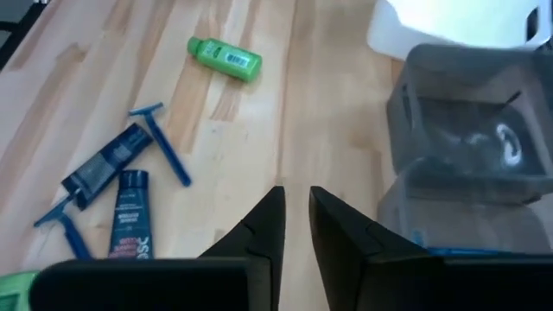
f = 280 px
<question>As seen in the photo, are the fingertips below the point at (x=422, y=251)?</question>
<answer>No.</answer>
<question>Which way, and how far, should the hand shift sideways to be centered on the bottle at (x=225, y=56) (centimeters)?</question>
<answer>7.4 cm to the left, roughly.</answer>
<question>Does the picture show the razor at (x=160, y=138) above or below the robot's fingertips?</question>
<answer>The razor at (x=160, y=138) appears above the robot's fingertips in the picture.</answer>
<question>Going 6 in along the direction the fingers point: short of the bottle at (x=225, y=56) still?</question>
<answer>yes</answer>
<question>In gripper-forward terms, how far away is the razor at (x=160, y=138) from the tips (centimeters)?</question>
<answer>20.9 cm.</answer>
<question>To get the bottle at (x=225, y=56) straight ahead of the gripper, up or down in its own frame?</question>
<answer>Shift up.</answer>
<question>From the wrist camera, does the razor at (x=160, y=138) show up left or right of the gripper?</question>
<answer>That's left.</answer>
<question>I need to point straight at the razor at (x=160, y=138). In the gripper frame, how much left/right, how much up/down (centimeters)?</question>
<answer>The gripper should go 14.2 cm to the left and 4.0 cm down.</answer>
